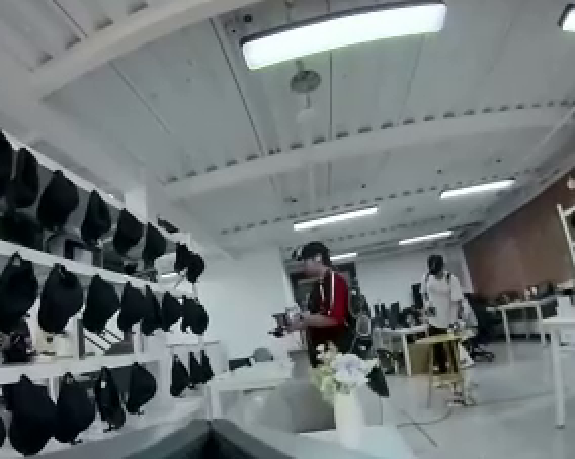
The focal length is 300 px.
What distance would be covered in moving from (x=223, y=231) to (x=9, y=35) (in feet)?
12.587

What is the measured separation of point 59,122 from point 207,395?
87.38 inches

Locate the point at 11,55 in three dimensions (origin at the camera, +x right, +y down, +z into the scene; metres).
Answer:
(-1.592, -1.164, 1.290)

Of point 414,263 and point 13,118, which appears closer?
point 13,118

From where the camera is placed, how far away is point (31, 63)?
1.416 metres

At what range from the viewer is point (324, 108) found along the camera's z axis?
271.8 centimetres

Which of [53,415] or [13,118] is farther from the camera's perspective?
[13,118]

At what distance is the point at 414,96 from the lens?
9.051 feet

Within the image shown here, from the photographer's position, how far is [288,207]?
4.534 m

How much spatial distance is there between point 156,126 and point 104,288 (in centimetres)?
174.9

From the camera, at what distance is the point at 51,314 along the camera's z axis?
81.4 centimetres

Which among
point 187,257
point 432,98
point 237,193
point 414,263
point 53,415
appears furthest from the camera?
point 414,263

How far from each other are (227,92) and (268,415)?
2.217 metres

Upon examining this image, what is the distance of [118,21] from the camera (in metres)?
1.444

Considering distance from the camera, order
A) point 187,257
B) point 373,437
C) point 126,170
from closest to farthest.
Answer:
point 373,437 → point 187,257 → point 126,170

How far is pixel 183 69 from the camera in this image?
195.3cm

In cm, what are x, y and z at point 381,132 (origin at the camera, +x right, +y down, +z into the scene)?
(96.6, -98.2, 314.4)

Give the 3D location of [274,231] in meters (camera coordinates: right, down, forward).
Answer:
(-0.201, 0.030, 4.887)

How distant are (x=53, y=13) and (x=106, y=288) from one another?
5.170 ft

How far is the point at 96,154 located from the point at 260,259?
140.22 inches

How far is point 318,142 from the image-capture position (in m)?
3.177

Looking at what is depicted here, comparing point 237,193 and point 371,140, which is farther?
point 237,193

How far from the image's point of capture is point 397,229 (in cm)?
537.8
